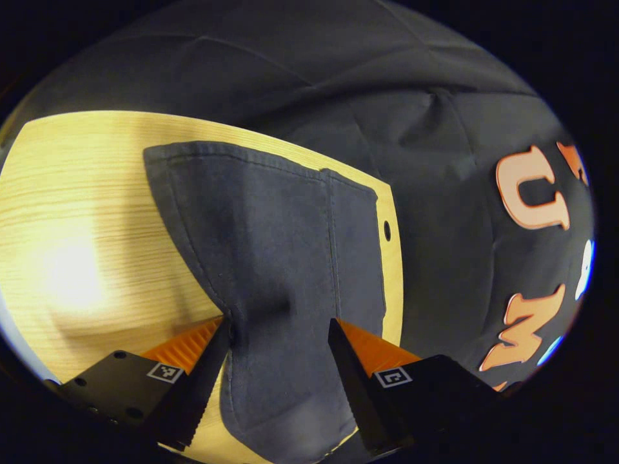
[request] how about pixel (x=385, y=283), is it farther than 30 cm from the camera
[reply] Yes
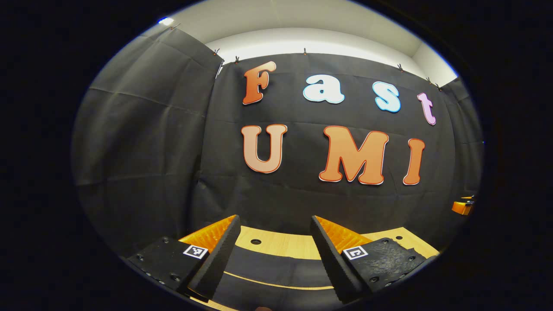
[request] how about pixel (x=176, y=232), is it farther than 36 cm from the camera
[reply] Yes
